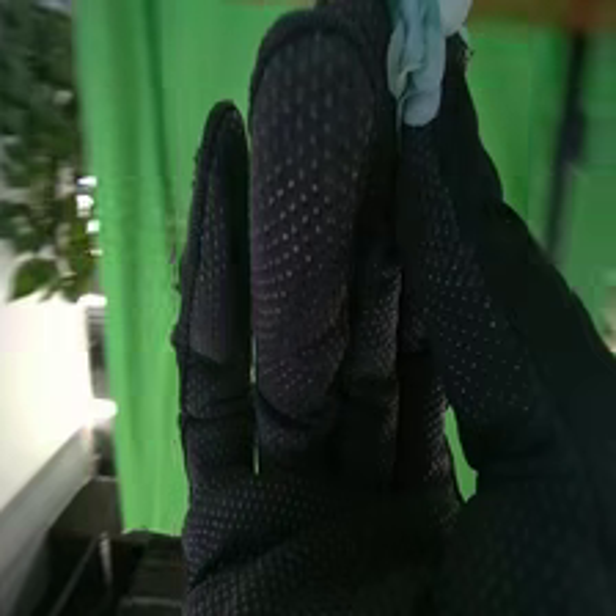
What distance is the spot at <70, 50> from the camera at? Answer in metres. 2.198 m
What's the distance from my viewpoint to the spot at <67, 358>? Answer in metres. 2.942 m
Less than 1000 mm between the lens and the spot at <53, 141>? No
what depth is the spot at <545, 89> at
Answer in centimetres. 103.1 cm
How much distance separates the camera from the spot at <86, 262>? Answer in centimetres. 254.8 cm
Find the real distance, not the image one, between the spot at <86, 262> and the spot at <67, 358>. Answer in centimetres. 78.4 cm
